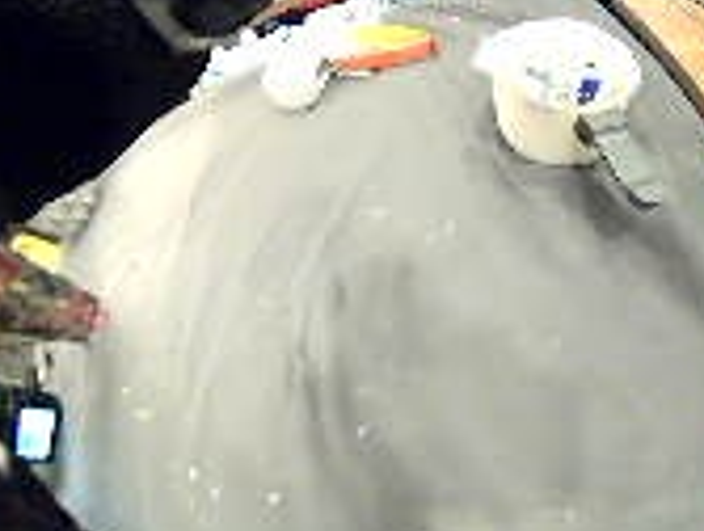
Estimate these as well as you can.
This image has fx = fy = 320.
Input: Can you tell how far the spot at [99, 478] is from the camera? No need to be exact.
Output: 11 inches
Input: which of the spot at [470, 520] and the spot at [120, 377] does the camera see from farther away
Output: The spot at [120, 377]
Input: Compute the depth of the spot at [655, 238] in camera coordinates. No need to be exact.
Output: 7 inches
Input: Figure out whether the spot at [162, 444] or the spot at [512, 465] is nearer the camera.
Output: The spot at [512, 465]
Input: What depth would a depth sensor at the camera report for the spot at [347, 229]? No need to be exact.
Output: 11 inches
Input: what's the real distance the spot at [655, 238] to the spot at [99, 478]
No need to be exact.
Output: 25 inches
